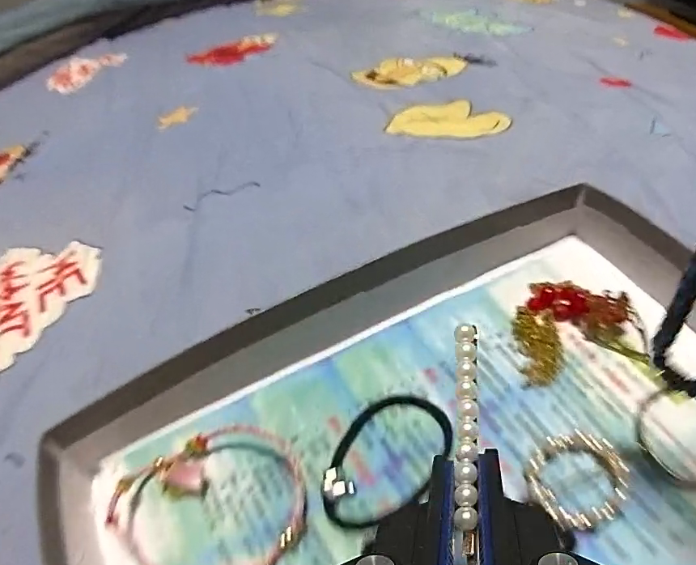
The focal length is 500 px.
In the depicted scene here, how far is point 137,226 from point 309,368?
0.623ft

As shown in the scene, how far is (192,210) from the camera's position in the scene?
12.97 inches

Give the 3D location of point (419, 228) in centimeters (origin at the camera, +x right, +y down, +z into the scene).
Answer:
(4.0, -3.1, 28.2)

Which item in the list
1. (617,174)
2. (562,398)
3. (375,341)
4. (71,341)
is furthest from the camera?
(617,174)

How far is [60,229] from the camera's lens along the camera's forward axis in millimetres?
345

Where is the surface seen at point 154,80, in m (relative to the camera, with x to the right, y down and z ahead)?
(-0.261, -0.261, 0.577)

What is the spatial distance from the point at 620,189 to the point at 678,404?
0.176 m

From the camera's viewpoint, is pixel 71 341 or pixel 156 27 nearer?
pixel 71 341

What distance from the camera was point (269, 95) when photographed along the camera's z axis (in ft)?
1.554

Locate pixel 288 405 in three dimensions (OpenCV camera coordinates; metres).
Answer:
(-0.026, 0.051, 0.205)

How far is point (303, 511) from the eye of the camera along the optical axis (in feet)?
0.554

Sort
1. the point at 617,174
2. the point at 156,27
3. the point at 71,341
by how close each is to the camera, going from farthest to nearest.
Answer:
the point at 156,27, the point at 617,174, the point at 71,341

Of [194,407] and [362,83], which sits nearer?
[194,407]

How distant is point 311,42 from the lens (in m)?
0.605

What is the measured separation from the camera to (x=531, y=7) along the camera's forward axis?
0.721m

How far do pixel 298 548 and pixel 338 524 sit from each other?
0.018m

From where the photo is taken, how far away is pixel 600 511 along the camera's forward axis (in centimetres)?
14.8

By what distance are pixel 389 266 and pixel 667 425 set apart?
0.451 feet

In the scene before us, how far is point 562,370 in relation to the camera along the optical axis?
19.6 cm

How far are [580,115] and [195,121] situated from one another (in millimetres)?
354

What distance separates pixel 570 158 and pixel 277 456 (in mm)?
284

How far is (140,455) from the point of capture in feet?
0.639
